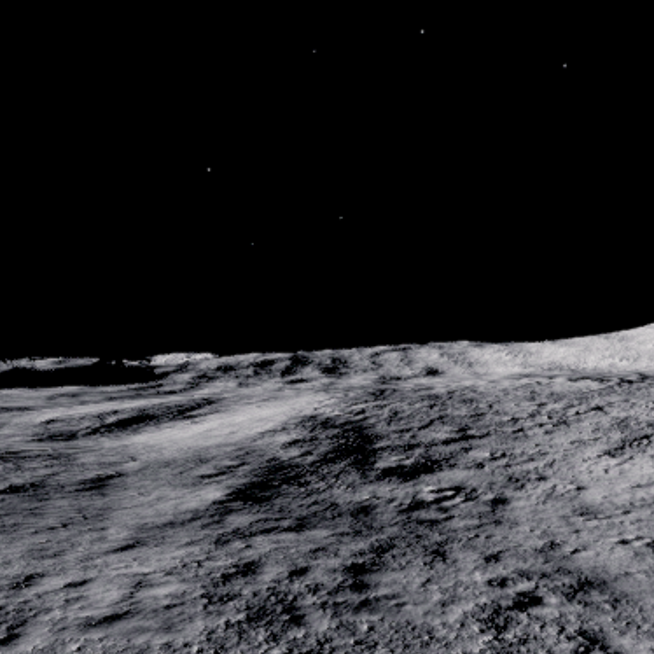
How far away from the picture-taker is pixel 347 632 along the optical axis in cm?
760

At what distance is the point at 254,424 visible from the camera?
32606 millimetres

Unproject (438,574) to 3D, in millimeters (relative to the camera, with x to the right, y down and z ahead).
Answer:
(2098, 4800, 10470)

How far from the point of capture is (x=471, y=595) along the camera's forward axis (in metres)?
9.42

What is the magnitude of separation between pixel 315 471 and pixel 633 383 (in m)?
33.9

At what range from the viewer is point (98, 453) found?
24.6 metres

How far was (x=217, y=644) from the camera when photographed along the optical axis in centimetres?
692

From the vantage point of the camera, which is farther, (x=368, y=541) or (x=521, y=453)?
(x=521, y=453)

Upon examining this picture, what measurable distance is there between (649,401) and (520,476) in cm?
1950

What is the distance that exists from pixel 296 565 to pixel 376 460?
11.7 m

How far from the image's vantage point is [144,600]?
27.3 ft

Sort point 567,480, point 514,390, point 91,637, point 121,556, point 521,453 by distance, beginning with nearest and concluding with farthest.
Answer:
point 91,637
point 121,556
point 567,480
point 521,453
point 514,390

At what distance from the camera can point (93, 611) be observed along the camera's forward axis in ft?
25.4

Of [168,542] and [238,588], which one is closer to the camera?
[238,588]

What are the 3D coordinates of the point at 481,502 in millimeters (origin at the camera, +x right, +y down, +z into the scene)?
(4432, 5262, 16452)

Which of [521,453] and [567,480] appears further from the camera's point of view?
[521,453]

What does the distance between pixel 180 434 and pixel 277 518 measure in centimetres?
1815

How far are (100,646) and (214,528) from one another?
672 cm

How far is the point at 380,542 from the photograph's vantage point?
12.6 meters

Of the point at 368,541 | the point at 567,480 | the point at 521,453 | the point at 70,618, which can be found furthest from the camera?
the point at 521,453

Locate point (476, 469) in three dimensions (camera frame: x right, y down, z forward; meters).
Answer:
(5.34, 5.38, 20.74)

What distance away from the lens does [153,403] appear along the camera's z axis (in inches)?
1960

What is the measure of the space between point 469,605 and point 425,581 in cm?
126
